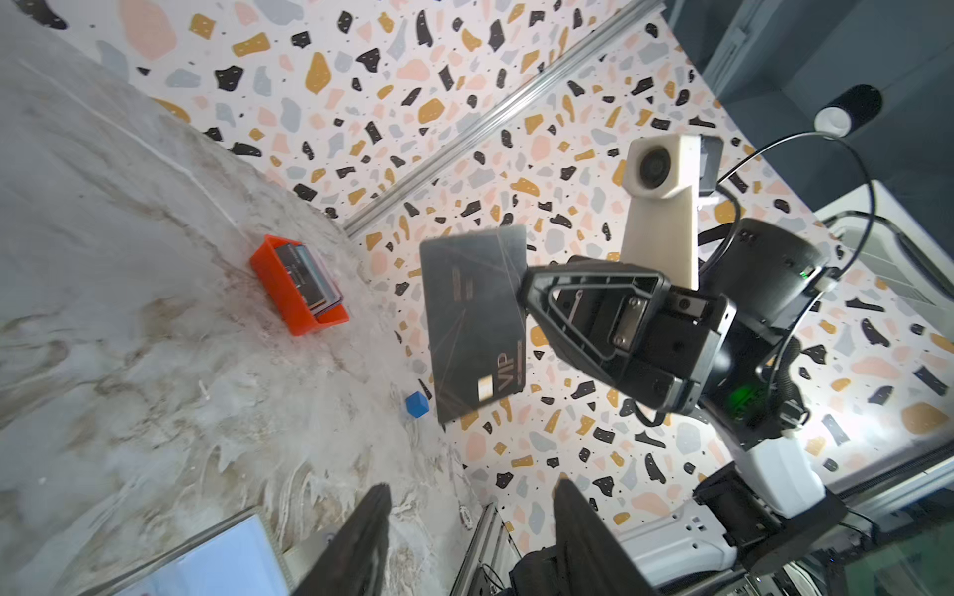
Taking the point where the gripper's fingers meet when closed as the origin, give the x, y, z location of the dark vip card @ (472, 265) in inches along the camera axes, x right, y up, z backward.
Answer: (0.0, 2.8, -2.2)
